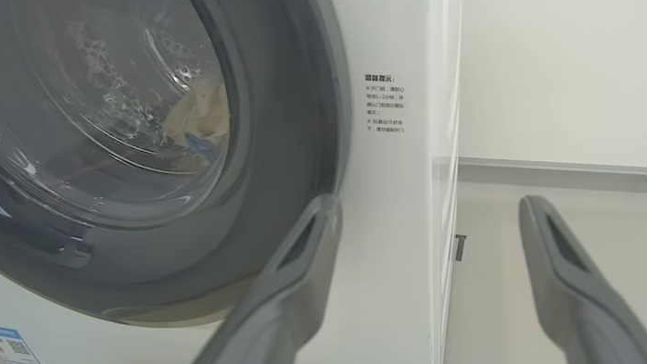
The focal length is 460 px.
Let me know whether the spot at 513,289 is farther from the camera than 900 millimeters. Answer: No.
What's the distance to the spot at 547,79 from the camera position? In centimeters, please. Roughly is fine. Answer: 84
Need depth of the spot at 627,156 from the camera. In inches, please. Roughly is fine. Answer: 33
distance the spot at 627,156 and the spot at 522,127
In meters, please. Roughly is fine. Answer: 0.23
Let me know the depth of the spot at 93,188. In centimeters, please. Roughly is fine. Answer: 49
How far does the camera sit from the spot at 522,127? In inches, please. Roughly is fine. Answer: 35
